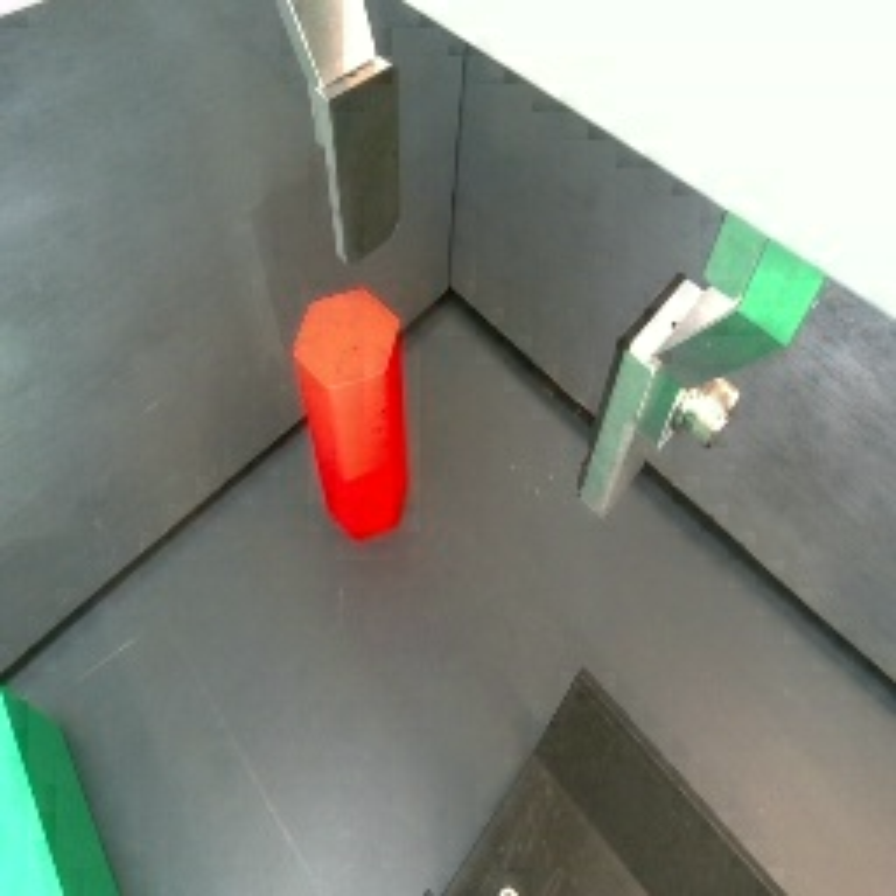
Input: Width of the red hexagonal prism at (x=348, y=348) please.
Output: Maybe 44 millimeters.
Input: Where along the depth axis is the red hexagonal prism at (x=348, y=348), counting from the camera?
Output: Close to 253 millimeters.
